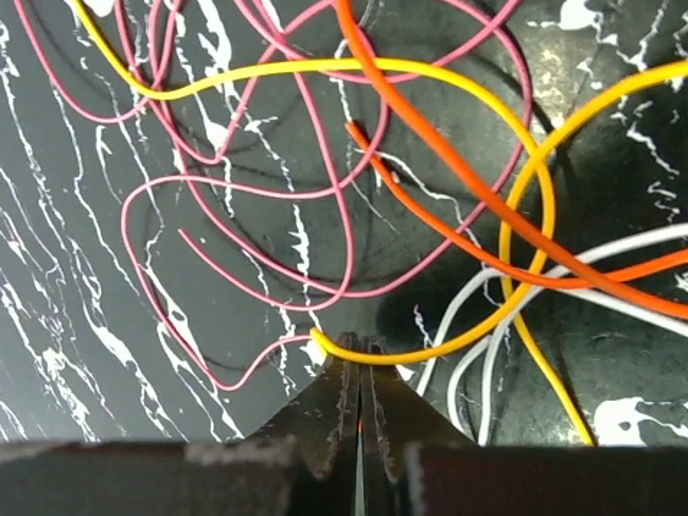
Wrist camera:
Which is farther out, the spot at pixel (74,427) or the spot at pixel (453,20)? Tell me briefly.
The spot at pixel (74,427) is further.
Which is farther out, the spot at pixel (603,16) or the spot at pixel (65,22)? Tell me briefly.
The spot at pixel (65,22) is further.
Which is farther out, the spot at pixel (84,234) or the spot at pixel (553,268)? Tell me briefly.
The spot at pixel (84,234) is further.
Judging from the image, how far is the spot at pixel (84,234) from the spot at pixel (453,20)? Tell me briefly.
roughly 177 millimetres
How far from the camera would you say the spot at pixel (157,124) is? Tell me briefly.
Approximately 170 millimetres.
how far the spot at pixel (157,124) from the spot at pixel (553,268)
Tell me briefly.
They're about 120 millimetres apart.
